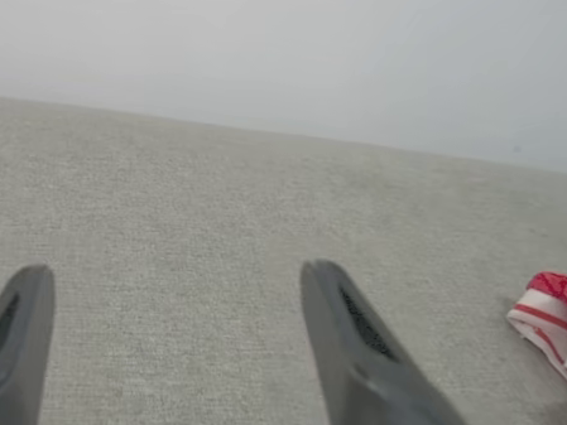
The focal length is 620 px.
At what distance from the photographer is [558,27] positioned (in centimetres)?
75.6

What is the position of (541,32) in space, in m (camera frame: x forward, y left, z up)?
(0.752, -0.289, 0.207)

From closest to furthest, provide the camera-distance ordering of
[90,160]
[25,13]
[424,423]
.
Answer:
[424,423]
[90,160]
[25,13]

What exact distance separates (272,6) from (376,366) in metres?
0.593

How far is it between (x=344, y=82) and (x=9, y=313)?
647 millimetres

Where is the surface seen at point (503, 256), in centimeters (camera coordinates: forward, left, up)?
(40.7, -13.1, -2.6)

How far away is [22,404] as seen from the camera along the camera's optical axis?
8.1 centimetres

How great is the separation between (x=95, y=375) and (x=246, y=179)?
0.638ft

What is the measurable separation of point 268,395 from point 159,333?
0.172ft

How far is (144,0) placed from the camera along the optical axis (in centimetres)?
58.5

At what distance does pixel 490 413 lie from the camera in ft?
0.947

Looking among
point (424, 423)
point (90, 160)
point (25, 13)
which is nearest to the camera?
point (424, 423)

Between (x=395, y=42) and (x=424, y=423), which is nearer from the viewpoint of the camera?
(x=424, y=423)

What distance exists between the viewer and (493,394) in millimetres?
298

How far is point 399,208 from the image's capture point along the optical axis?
1.398 ft

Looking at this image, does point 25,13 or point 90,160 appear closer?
point 90,160

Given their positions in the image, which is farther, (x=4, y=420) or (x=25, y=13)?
(x=25, y=13)

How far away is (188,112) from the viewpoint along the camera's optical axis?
2.173ft

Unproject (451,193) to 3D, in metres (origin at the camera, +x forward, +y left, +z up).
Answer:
(0.469, -0.117, 0.014)

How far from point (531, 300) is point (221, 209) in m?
0.167

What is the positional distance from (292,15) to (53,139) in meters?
0.335

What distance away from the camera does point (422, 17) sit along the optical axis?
0.693 m

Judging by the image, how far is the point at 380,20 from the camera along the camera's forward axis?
2.227ft
